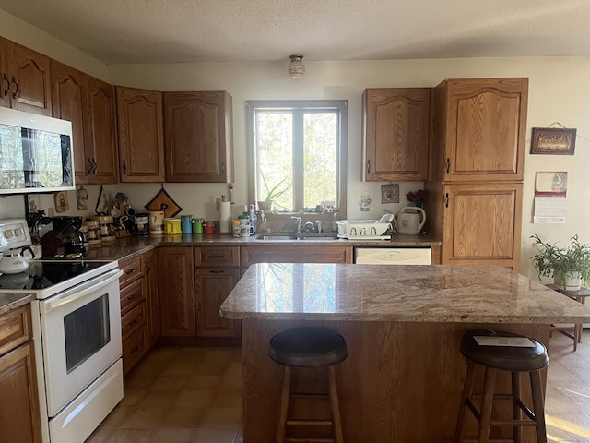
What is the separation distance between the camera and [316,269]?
7.39ft

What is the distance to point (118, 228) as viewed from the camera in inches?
141

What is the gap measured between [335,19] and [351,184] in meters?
1.51

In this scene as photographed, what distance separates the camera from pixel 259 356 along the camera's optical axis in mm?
1843

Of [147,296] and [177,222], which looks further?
[177,222]

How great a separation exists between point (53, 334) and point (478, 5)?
9.87 feet

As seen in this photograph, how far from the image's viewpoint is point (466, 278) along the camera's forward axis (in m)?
2.06

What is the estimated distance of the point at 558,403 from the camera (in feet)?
8.27

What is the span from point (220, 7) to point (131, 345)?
234 centimetres

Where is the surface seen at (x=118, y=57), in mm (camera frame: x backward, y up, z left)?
(-3561, 1451, 1565)

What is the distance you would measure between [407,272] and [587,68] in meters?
2.93

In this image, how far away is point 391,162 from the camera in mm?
3441

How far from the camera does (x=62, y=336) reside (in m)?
1.96

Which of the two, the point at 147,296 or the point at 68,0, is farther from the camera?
the point at 147,296

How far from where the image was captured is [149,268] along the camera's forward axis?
123 inches

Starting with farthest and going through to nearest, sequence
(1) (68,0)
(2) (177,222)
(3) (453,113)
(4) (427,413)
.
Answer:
1. (2) (177,222)
2. (3) (453,113)
3. (1) (68,0)
4. (4) (427,413)

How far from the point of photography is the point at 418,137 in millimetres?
3398

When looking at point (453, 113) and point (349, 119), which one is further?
point (349, 119)

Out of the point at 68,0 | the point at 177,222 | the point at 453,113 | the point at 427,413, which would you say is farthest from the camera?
the point at 177,222

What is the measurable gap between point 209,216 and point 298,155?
1037 millimetres

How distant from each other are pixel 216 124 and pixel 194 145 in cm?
26

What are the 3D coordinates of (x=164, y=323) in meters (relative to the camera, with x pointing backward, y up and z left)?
(-3.35, -0.85, 1.09)

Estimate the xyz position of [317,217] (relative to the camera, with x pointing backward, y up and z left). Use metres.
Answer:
(-3.82, 0.04, -0.22)
